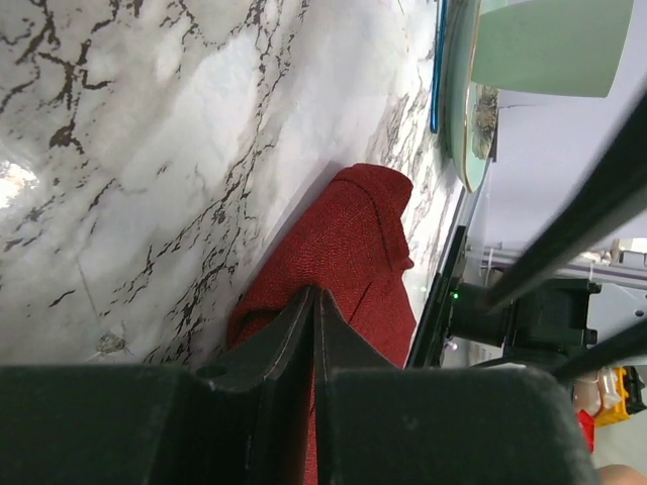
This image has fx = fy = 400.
Operator: i need the depth for the point at column 460, row 127
(in centimeters) Leave out the unit.
Robot: 30.3
Operator: dist the point at column 460, row 127 to the point at column 16, row 161? (in centimeters) Leave out the unit.
Robot: 29.5
Operator: how far is the point at column 465, row 106 from the point at column 160, row 107 in real life
(in centimeters) Leave out the unit.
Robot: 26.1
Operator: Quick one: depth of the point at column 628, row 165? (in centimeters) Leave out the unit.
Robot: 9.2
